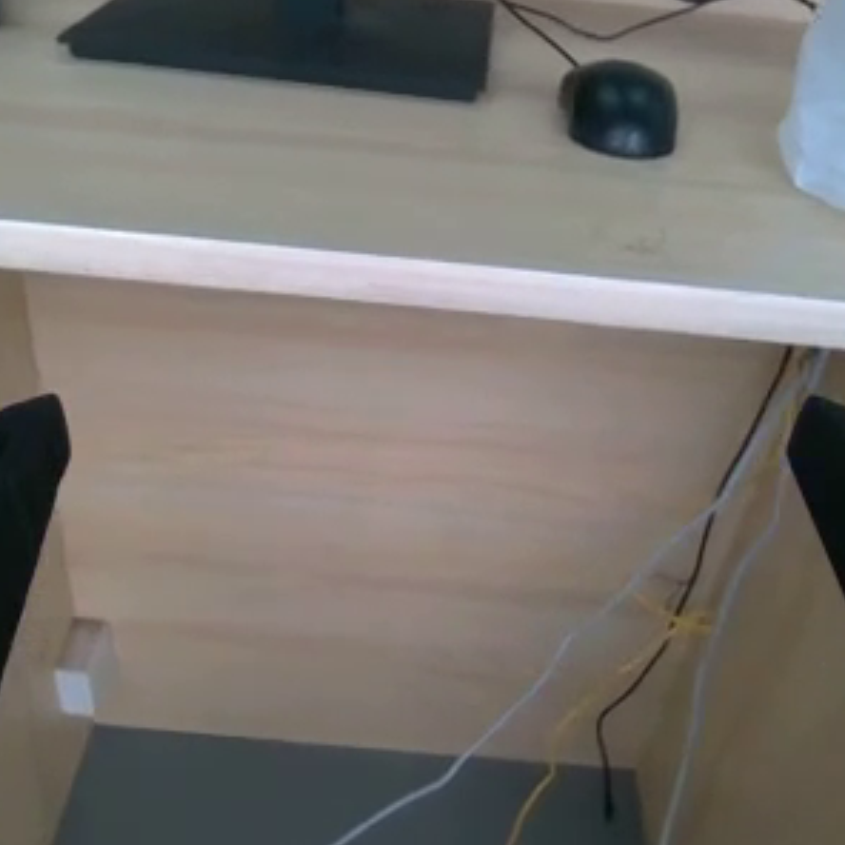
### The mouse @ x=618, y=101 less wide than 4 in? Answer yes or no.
yes

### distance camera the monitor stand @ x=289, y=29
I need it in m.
The monitor stand @ x=289, y=29 sits about 0.511 m away.

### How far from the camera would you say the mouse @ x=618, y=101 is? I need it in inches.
Somewhere near 16.6 in.

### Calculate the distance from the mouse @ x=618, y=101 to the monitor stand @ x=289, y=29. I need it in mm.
roughly 194 mm

